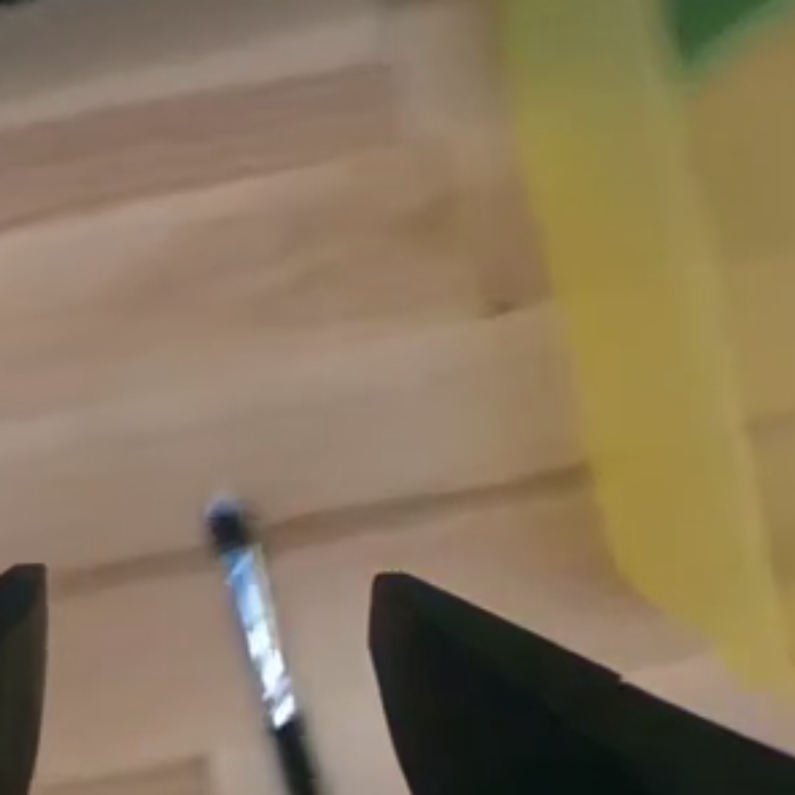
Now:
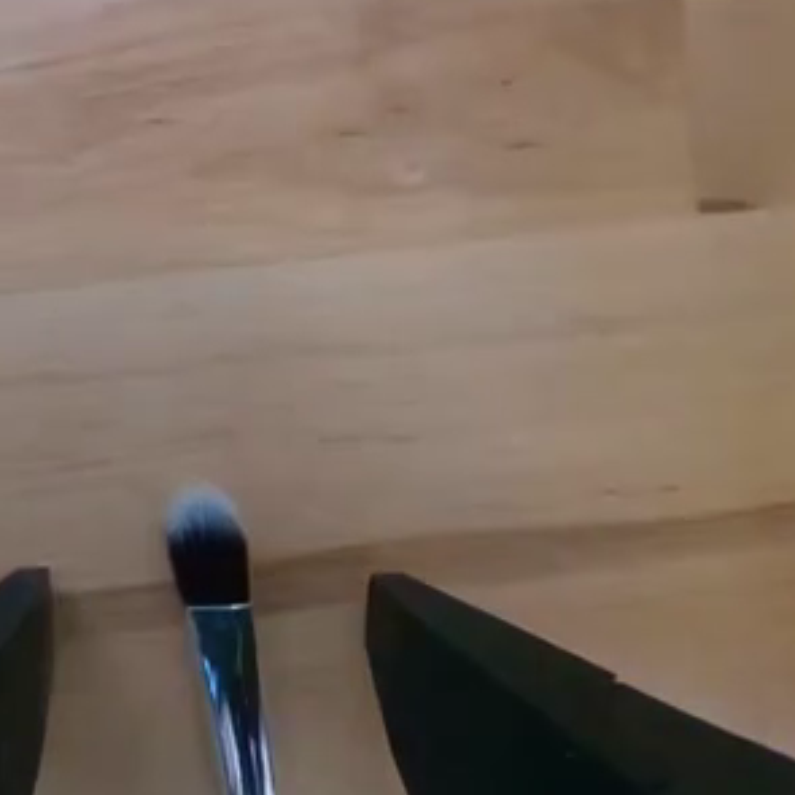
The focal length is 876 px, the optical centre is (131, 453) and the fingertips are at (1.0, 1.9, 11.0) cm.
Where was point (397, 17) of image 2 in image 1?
[301, 235]
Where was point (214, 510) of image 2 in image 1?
[227, 506]
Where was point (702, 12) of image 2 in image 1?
[470, 206]
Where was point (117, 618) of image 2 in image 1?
[187, 564]
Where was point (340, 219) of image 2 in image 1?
[282, 343]
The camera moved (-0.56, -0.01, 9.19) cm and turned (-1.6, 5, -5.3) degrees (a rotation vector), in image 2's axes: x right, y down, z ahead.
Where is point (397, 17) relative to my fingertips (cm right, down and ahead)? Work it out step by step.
Same point in image 1: (301, 235)
Lens distortion: small
With the camera's turn undone = (301, 235) rotated by (1.6, -5, 5.3) degrees = (244, 225)
Shift in y = 225 - 17 = 208 px
Pixels from centre = 225 - 453 = -228 px
Depth = (focal length * move down - pixels from centre * move ahead) / shift = (876 * (-0.01) - (-228) * 9.19) / 208 = (-8.76 - (-2095.32)) / 208 = 2086.56 / 208 = 10.0 cm
Right of the camera = (x - centre x) * depth / focal length = (397 - 131) * 10.0 / 876 = 3.0 cm
Down from the camera = (y - centre y) * depth / focal length = (17 - 453) * 10.0 / 876 = -5.0 cm
From the fingertips = (right, down, depth) - fingertips = (3.0, -5.0, 10.0) - (1.0, 1.9, 11.0) = (2.0, -6.9, -1.0) cm
If I closed now, would that point be between the fingertips? no
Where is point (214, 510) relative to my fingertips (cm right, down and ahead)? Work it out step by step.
Same point in image 1: (227, 506)
Lens distortion: small
With the camera's turn undone = (227, 506) rotated by (1.6, -5, 5.3) degrees = (146, 486)
Shift in x = 146 - 214 = -68 px
Pixels from centre = 146 - 131 = 15 px
Depth = (focal length * move right - pixels from centre * move ahead) / shift = (876 * (-0.56) - 15 * 9.19) / (-68) = (-490.56 - 137.85) / (-68) = -628.41 / (-68) = 9.2 cm
Right of the camera = (x - centre x) * depth / focal length = (214 - 131) * 9.2 / 876 = 0.9 cm
Down from the camera = (y - centre y) * depth / focal length = (510 - 453) * 9.2 / 876 = 0.6 cm
From the fingertips = (right, down, depth) - fingertips = (0.9, 0.6, 9.2) - (1.0, 1.9, 11.0) = (-0.1, -1.3, -1.8) cm
If I closed now, would that point be between the fingertips? no
